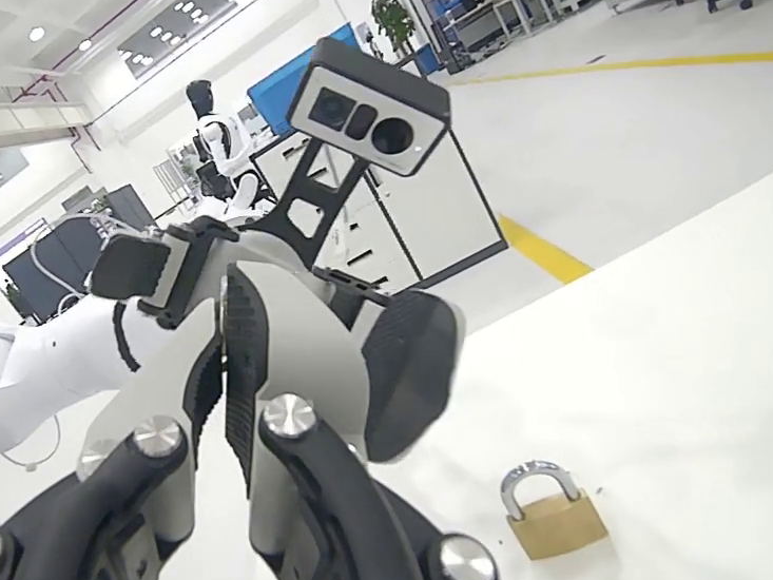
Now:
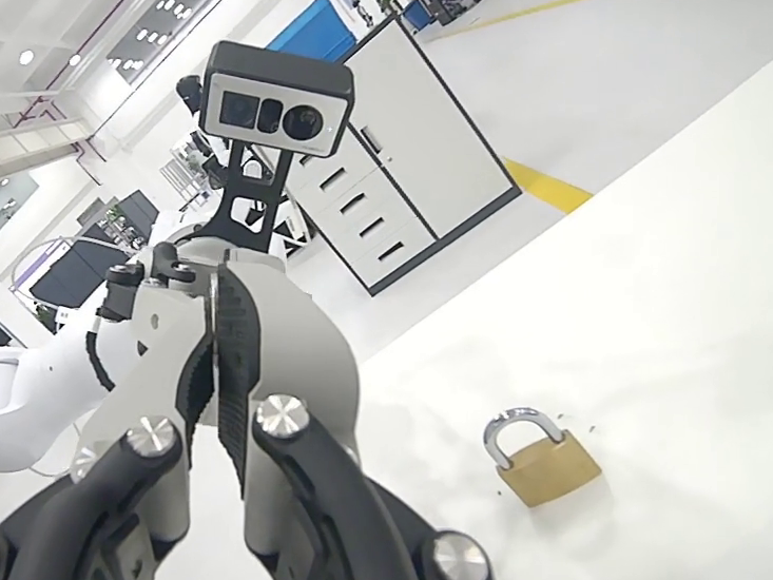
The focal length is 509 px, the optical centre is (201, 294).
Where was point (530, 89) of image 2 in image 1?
[526, 149]
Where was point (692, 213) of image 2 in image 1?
[709, 290]
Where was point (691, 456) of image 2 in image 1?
[702, 524]
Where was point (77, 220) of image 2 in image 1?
[62, 205]
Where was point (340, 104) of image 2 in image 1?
[435, 125]
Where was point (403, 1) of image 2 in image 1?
[415, 44]
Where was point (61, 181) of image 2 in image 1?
[52, 163]
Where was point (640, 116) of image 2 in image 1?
[628, 191]
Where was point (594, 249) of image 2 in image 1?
[608, 311]
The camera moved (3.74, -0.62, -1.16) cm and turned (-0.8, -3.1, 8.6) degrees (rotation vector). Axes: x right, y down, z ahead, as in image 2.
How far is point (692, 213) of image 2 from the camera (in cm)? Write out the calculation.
Same point in image 1: (709, 290)
Lens distortion: too large to triangulate
Depth by eye: about 34.2 cm
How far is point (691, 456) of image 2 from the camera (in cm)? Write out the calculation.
Same point in image 1: (702, 524)
Lens distortion: too large to triangulate
Depth by eye: about 23.4 cm
